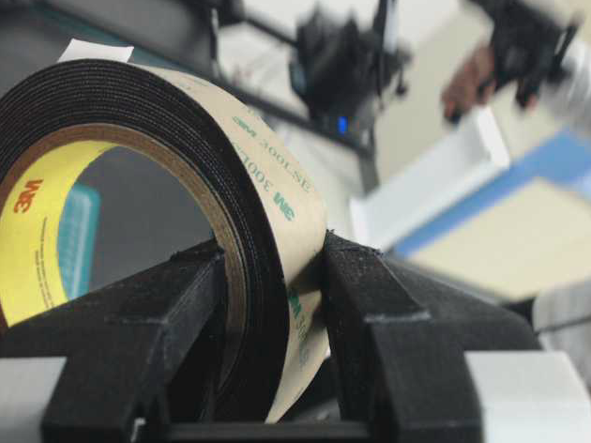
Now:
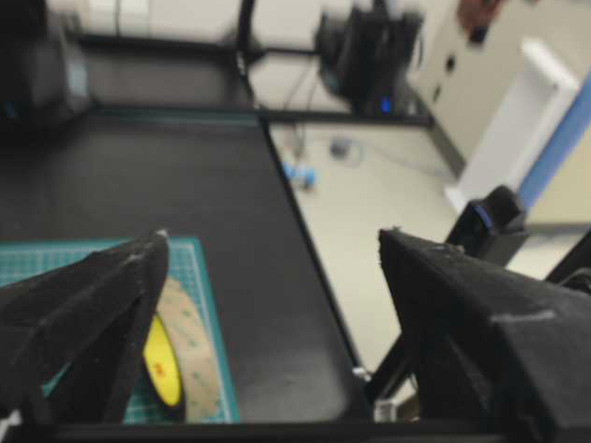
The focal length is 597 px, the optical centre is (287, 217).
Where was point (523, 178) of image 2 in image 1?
[425, 225]
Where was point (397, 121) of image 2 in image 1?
[347, 146]
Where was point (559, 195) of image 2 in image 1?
[448, 251]
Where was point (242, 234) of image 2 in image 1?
[150, 212]
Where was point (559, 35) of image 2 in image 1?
[510, 108]
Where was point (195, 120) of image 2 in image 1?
[143, 62]
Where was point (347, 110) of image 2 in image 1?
[303, 113]
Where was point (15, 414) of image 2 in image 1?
on the gripper
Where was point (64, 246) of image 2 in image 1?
out of view
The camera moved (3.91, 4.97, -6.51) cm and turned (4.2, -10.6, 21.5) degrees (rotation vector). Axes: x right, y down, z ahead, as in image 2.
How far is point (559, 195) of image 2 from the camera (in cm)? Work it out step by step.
Same point in image 1: (448, 251)
Lens distortion: small
Without the rotation = (448, 251) rotated by (-4.2, 10.6, -21.5) degrees = (582, 210)
Parallax in x = 582 − 559 = 23 px
Pixels from centre = 582 − 287 = 295 px
Depth = (focal length × move right − pixels from centre × move ahead) / parallax = (597 × 3.91 − 295 × (-6.51)) / 23 = (2334.27 − (-1920.45)) / 23 = 4254.72 / 23 = 185.0 cm
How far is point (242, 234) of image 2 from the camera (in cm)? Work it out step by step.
Same point in image 1: (150, 212)
Lens distortion: small
Without the rotation = (150, 212) rotated by (-4.2, 10.6, -21.5) degrees = (275, 284)
Parallax in y = 284 − 234 = 50 px
Pixels from centre = 284 − 217 = 67 px
Depth = (focal length × move down − pixels from centre × move ahead) / parallax = (597 × 4.97 − 67 × (-6.51)) / 50 = (2967.09 − (-436.17)) / 50 = 3403.26 / 50 = 68.1 cm
